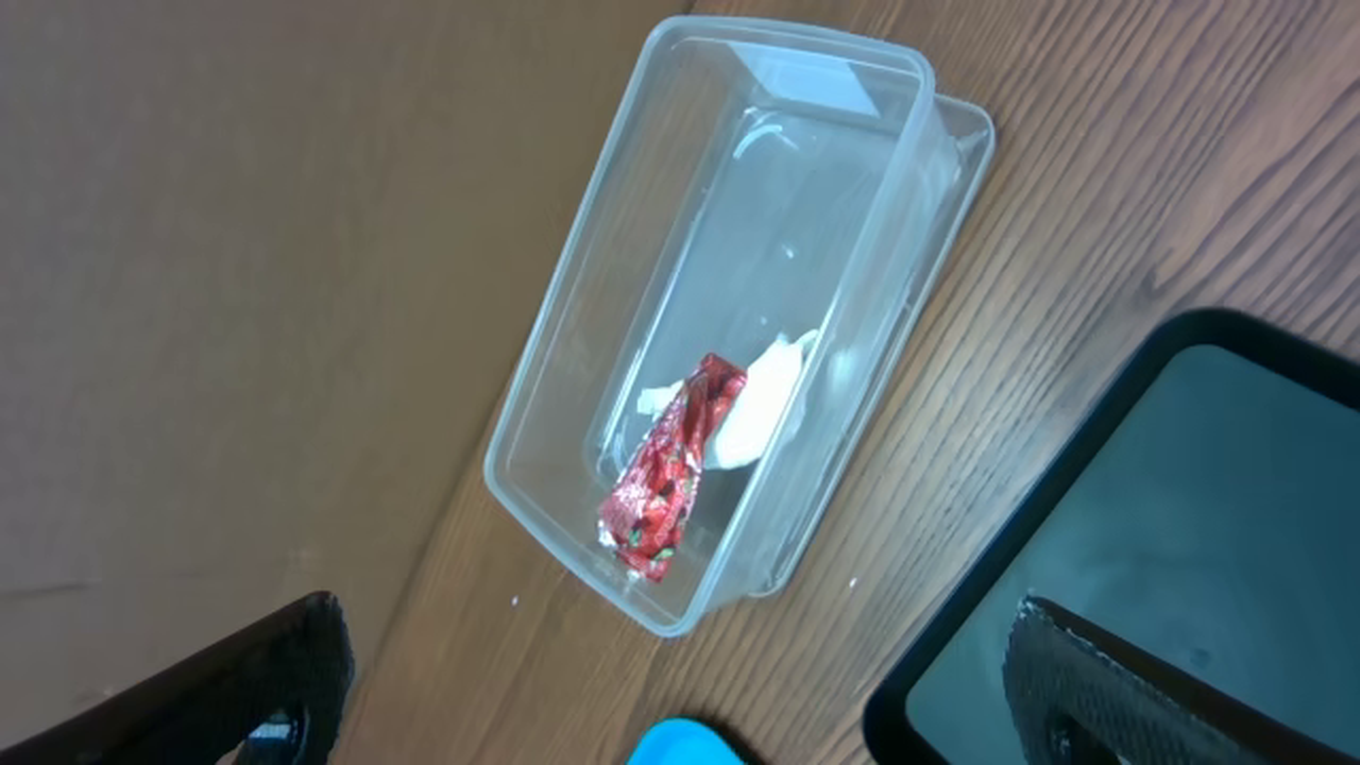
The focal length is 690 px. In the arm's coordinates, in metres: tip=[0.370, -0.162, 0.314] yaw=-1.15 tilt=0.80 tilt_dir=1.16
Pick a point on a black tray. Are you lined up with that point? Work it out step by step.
Black tray: at (1220, 328)
Going straight down, the gripper lands at: (1028, 515)
Error right in the image ≈ 0.085 m
Error up in the image ≈ 0.087 m
Image right, in the arm's axes = (cos(yaw), sin(yaw)) = (cos(-1.15), sin(-1.15)) = (0.408, -0.913)
Image up, in the arm's axes = (-sin(yaw), cos(yaw)) = (0.913, 0.408)
Move = error right × image right + error up × image up = 0.085 × (0.408, -0.913) + 0.087 × (0.913, 0.408) = (0.114, -0.042) m
New position = tip + move = (0.370, -0.162) + (0.114, -0.042) = (0.484, -0.204) m
Distance to move = √(0.114² + (-0.042)²) = 0.121 m
Lined up (within 0.02 m)? 0.121 ≥ 0.02, so no
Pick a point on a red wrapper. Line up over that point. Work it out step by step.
Red wrapper: at (644, 511)
Going straight down, the gripper lands at: (1028, 515)
Error right in the image ≈ -0.196 m
Error up in the image ≈ -0.003 m
Image right, in the arm's axes = (cos(yaw), sin(yaw)) = (cos(-1.15), sin(-1.15)) = (0.408, -0.913)
Image up, in the arm's axes = (-sin(yaw), cos(yaw)) = (0.913, 0.408)
Move = error right × image right + error up × image up = -0.196 × (0.408, -0.913) + (-0.003) × (0.913, 0.408) = (-0.083, 0.178) m
New position = tip + move = (0.370, -0.162) + (-0.083, 0.178) = (0.287, 0.016) m
Distance to move = √((-0.083)² + 0.178²) = 0.196 m
Already lined up (within 0.02 m)? 0.196 ≥ 0.02, so no
